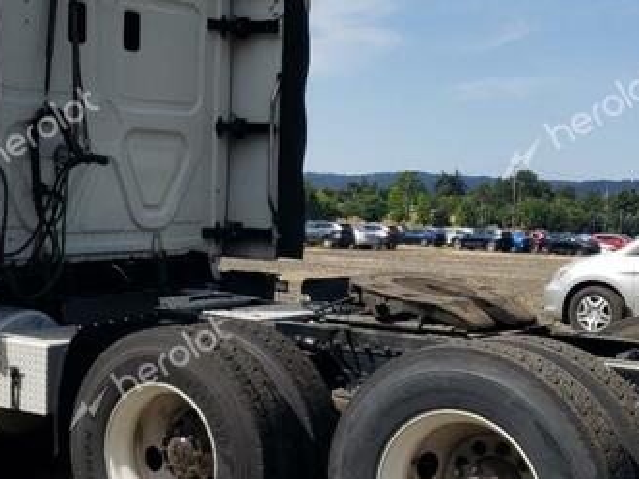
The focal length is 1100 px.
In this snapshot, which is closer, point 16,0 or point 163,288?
point 16,0

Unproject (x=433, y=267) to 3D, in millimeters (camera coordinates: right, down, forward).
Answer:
(3685, 918, 37274)

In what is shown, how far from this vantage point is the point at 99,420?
15.7ft

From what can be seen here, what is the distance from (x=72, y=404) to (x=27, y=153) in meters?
1.31

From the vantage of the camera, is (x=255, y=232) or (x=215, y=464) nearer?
(x=215, y=464)

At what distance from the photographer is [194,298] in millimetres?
6050

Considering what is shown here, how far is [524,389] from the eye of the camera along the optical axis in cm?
380

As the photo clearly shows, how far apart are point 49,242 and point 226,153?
148 cm

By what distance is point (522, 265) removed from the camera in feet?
148

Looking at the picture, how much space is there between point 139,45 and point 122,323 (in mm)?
1683

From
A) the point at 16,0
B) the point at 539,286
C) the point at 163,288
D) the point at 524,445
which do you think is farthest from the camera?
the point at 539,286

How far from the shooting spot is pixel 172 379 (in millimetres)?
4558

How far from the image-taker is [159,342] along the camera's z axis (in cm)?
465

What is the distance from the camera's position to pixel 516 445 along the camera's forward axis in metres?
3.81

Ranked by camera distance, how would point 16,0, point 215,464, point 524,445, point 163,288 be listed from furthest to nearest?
point 163,288 > point 16,0 > point 215,464 > point 524,445

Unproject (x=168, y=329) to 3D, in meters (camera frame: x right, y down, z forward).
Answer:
(-0.65, 0.39, 4.69)

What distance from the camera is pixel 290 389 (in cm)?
448

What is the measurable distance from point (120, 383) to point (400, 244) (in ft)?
185

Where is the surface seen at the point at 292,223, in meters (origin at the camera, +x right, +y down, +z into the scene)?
(-0.17, -0.10, 6.71)

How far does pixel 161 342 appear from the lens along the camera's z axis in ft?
15.2

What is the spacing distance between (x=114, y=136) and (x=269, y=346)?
74.4 inches

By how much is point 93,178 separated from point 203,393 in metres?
1.82

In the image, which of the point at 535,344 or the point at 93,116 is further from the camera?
the point at 93,116
